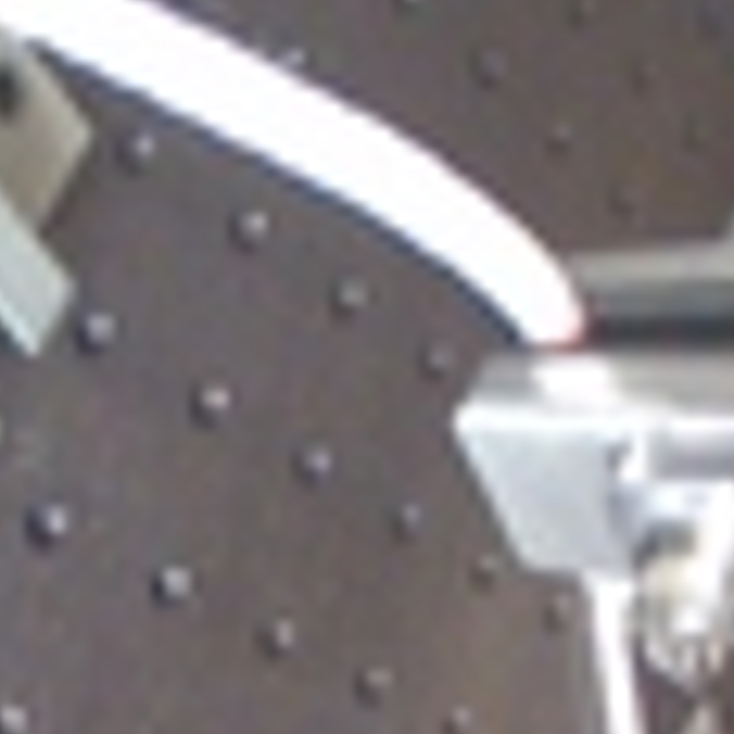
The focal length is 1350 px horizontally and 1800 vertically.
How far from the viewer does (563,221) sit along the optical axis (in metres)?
0.295

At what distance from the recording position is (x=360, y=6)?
0.255 metres

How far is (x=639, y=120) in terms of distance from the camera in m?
0.315

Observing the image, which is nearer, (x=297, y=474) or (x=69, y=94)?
(x=69, y=94)

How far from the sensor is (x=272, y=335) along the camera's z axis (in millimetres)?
240

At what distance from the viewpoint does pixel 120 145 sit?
0.730ft

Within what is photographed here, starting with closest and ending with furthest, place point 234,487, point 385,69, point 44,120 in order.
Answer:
point 44,120 → point 234,487 → point 385,69

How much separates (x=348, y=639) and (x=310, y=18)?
87mm

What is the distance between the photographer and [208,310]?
0.755ft

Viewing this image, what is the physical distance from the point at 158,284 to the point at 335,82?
0.162 ft

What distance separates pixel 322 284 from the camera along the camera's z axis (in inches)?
9.75

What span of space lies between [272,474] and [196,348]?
0.024 meters

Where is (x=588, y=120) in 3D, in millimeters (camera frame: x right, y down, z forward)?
(50, -42, 301)

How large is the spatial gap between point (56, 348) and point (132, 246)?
0.019 m

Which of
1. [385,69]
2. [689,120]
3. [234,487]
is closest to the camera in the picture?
[234,487]

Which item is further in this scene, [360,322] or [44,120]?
[360,322]

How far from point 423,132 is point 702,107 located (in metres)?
0.102

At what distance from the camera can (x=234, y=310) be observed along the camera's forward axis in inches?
9.21

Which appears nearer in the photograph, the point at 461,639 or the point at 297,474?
the point at 297,474

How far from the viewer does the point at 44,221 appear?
0.685ft

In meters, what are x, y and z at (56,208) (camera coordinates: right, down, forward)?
(-0.049, -0.019, 0.210)

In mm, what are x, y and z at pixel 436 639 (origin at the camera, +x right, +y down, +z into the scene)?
(14, 41, 267)

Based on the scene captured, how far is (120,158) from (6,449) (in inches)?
1.70
